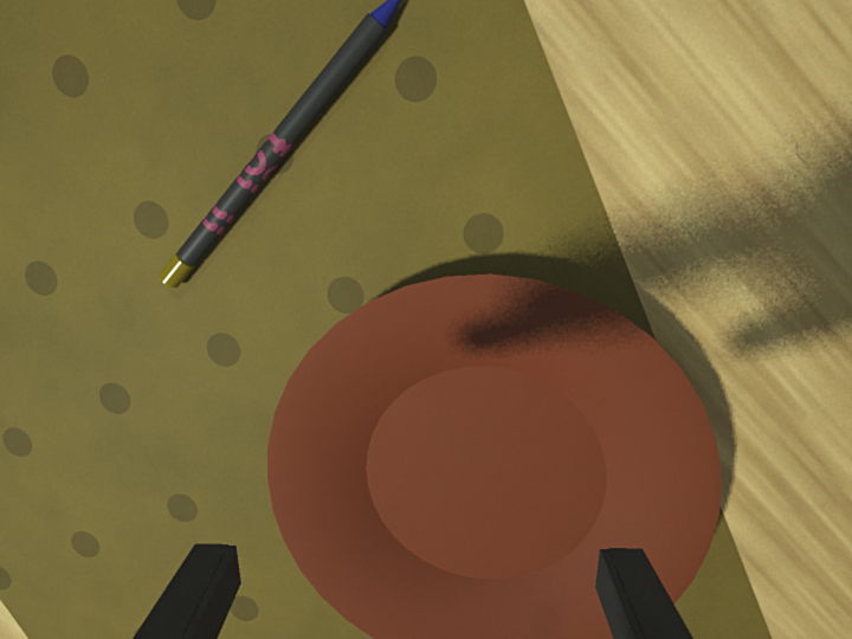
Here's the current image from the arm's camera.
Query: how far away is the pen from the camera in this shot
Report lengths in centimetres.
Result: The pen sits about 17.0 centimetres away.
Query: Shift the hand to face the pen: how much over and up or down? Report lengths in centimetres.
Result: Move 4.4 centimetres left and 8.0 centimetres up.
Query: Operator question: how far should I jog the arm left/right and up/down to center on the surface at x=31, y=290? Report lengths in centimetres.
Result: Shift 14.4 centimetres left and 2.8 centimetres up.
Query: What up/down adjustment of the end effector, in its own frame, centers it on the surface at x=166, y=220? Report lengths in centimetres.
Result: Roughly 5.4 centimetres up.
Query: What is the Euclidean distance from the gripper fingertips to the plate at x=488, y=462? Report lengths in centimetres.
Result: 8.5 centimetres, roughly.
